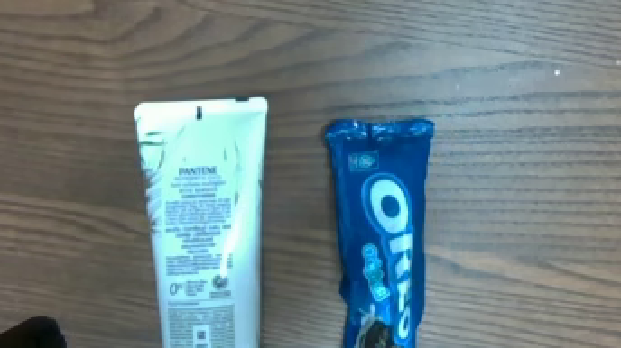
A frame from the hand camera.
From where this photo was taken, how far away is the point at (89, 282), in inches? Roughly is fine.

I'd estimate 15in.

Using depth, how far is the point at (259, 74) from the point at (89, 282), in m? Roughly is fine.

I'd say 0.16m.

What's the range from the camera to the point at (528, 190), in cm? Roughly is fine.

It's 35cm away.

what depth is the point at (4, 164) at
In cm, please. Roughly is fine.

I'd estimate 37cm.

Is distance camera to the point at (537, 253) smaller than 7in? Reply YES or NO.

NO.

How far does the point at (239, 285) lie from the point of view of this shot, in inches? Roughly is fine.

The depth is 13in.

